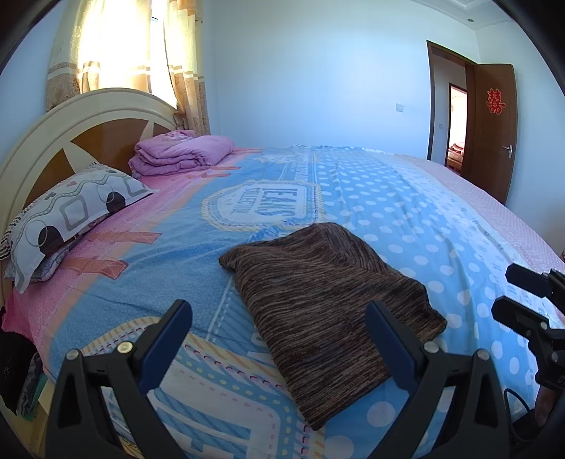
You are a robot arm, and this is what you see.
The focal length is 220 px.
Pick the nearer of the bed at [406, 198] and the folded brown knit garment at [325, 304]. the folded brown knit garment
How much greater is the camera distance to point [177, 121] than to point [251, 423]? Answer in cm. 111 cm
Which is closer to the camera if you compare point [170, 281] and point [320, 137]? point [170, 281]
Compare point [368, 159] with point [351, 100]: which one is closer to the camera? point [368, 159]
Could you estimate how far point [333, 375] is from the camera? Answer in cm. 16 cm
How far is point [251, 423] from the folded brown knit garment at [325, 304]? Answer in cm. 15 cm
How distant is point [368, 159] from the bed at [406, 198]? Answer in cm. 58 cm
